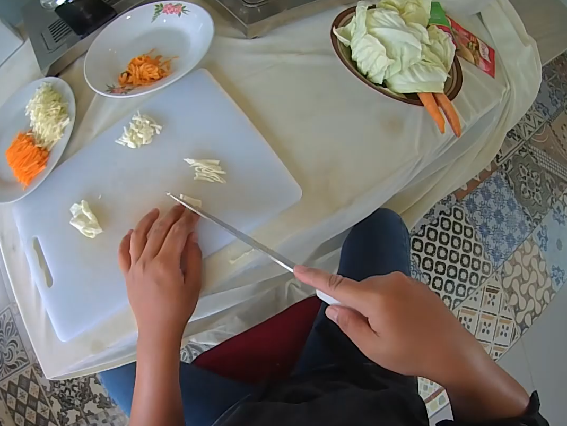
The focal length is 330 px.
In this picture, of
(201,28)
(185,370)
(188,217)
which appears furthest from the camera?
(185,370)

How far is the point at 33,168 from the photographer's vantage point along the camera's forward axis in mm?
359

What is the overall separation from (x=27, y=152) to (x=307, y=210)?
39.9 cm

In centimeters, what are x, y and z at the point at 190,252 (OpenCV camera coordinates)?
(-9.8, 4.1, 33.3)

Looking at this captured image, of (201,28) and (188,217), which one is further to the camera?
(201,28)

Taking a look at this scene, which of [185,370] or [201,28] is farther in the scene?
[185,370]

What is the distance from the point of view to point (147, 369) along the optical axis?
29.7 centimetres

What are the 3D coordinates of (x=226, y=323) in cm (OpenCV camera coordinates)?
(-17.6, 35.7, 100.2)

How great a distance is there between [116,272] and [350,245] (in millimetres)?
467

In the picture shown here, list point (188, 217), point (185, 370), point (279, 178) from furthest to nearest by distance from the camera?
point (185, 370)
point (279, 178)
point (188, 217)

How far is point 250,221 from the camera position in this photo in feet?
1.18

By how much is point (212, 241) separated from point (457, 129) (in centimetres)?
30.1

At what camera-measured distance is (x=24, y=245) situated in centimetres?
34.9

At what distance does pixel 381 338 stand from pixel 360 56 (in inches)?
12.19

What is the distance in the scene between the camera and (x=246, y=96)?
0.41m

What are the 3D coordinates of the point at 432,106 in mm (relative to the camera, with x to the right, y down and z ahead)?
(174, -122, 329)

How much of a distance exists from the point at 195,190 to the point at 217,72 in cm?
18.0

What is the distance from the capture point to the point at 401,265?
58.6cm

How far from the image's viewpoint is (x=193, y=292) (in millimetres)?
316

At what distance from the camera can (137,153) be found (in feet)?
1.24

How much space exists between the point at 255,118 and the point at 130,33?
0.835 ft

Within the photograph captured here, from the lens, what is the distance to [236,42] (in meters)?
0.44
